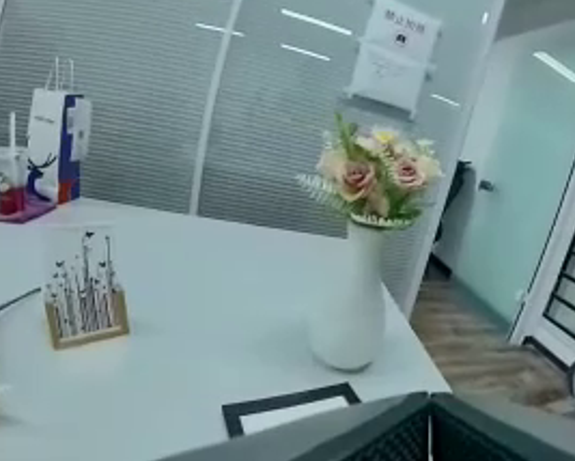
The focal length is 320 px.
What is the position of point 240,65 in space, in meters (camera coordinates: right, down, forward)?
(-0.226, -0.661, 1.322)

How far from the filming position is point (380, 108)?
137.6cm

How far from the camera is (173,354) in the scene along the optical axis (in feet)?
1.429

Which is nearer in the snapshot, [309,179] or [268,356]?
[309,179]

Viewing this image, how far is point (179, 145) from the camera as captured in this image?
1414mm

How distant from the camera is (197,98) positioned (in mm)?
1359

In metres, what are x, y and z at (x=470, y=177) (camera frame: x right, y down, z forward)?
(1.595, -0.493, 2.558)

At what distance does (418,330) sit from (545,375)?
0.881 meters

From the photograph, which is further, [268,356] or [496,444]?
[268,356]

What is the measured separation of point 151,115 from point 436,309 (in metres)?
2.162

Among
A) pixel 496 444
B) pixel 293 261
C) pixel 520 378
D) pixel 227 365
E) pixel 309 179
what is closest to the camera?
pixel 496 444

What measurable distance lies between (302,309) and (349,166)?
32.4cm

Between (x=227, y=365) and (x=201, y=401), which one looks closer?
(x=201, y=401)

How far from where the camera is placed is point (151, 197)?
1.473 m

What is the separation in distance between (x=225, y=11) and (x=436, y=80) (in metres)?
0.971

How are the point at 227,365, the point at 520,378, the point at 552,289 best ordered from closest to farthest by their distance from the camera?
the point at 227,365, the point at 520,378, the point at 552,289

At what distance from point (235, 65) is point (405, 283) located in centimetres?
133.1

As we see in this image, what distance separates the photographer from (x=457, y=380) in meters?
1.481

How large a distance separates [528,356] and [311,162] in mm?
1854

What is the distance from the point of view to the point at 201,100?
1361mm

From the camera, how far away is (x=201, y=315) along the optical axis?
1.743 ft

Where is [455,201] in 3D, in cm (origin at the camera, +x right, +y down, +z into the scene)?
(153.4, -28.2, 274.0)

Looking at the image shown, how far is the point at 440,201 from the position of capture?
5.018 feet
